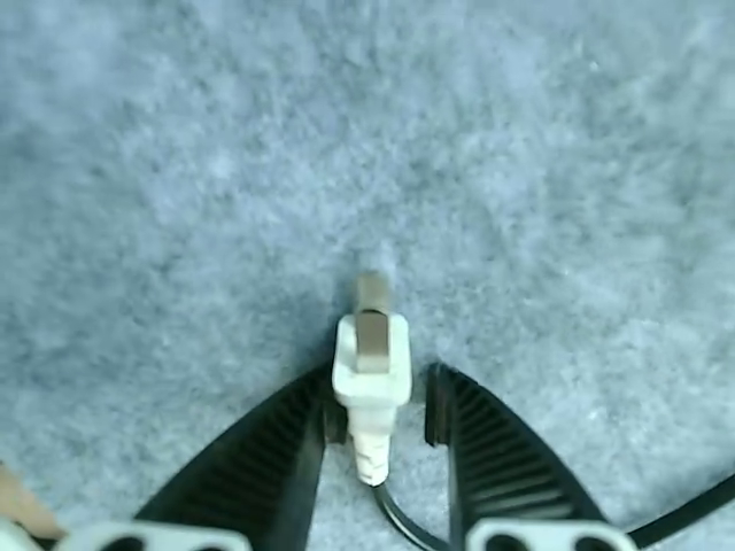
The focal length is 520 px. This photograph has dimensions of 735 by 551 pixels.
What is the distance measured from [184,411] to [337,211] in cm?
6.8

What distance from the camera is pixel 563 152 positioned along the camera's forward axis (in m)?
0.119

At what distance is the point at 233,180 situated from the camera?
11.7 cm

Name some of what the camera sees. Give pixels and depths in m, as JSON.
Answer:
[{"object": "white two-prong plug", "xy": [370, 365], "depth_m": 0.109}]

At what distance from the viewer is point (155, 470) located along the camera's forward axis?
0.144m

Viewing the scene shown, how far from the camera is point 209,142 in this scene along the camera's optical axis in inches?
4.48

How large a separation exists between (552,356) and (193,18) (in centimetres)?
11.7

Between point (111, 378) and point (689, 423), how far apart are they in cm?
15.9

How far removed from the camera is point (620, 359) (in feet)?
0.461

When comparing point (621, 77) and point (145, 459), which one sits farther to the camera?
point (145, 459)

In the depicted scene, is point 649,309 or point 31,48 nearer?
point 31,48

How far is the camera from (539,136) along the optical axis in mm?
118

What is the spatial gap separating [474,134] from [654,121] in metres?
0.041

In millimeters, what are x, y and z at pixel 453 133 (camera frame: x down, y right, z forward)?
(-32, 16, 116)

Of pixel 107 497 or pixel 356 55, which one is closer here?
pixel 356 55

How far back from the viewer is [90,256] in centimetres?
12.1

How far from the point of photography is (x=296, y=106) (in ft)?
0.368

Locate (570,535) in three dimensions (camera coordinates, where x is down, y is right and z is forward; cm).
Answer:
(3.8, 2.8, 7.6)
